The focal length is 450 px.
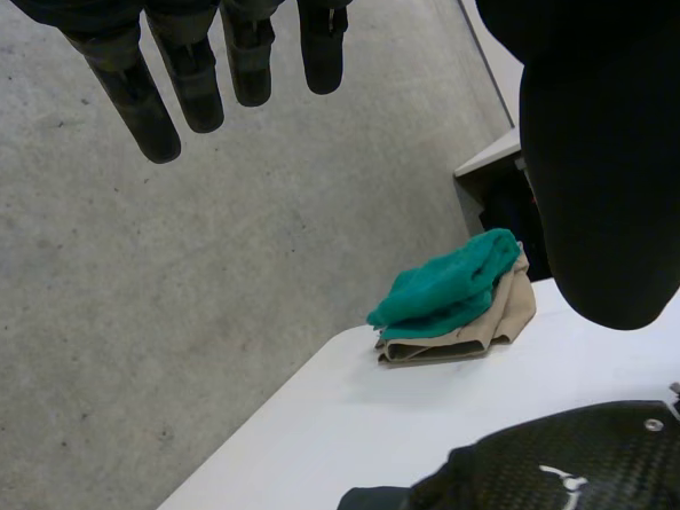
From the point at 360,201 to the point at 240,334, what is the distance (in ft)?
1.812

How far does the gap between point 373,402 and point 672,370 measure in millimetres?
342

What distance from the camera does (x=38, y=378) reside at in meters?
0.572

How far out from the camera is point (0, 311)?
56.1 cm

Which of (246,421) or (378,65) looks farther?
(378,65)

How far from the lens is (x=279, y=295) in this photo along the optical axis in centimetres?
92.2

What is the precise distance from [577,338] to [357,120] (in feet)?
3.216

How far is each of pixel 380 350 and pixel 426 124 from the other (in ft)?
3.850

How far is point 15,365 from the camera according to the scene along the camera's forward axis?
1.828 ft

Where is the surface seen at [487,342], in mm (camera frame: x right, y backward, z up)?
(190, -580, -113)

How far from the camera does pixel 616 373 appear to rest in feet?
1.433

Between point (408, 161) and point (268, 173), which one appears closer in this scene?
point (268, 173)

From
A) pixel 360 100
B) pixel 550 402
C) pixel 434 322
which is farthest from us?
pixel 360 100

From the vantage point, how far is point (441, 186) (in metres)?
1.653

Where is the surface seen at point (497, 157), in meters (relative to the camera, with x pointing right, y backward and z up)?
(0.594, -1.695, 0.367)

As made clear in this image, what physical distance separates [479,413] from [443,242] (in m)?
1.101

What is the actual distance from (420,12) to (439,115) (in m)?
0.539

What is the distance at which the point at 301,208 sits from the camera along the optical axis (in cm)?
104.3

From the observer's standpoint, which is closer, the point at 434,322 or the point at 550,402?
the point at 550,402

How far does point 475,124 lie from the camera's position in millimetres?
2129

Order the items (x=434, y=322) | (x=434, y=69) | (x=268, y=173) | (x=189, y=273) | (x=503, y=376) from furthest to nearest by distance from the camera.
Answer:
(x=434, y=69)
(x=268, y=173)
(x=189, y=273)
(x=434, y=322)
(x=503, y=376)

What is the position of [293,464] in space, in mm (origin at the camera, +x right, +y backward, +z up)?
(-58, -561, -263)

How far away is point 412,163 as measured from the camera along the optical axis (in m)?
1.528
